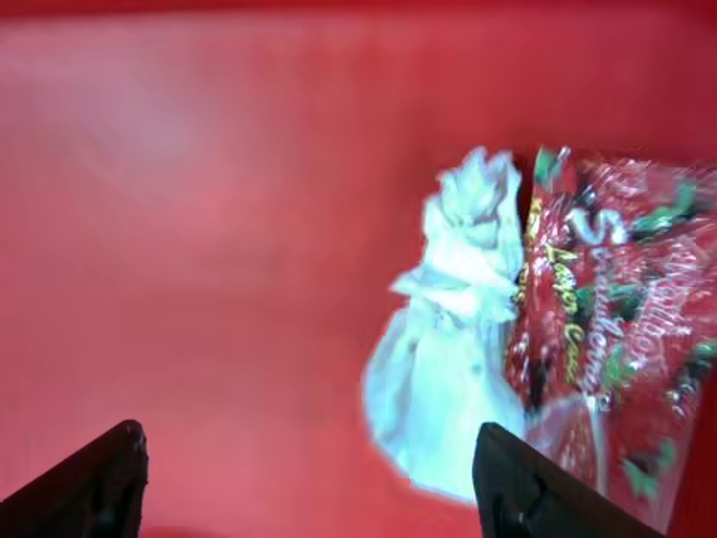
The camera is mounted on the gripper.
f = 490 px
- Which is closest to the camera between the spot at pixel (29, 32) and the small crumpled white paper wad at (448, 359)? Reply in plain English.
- The nearer one is the small crumpled white paper wad at (448, 359).
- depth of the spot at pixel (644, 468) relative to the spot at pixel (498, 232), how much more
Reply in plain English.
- It's 2.1 centimetres deeper.
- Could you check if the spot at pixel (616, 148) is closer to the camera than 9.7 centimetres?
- No.
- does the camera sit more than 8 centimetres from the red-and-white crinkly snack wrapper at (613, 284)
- Yes.
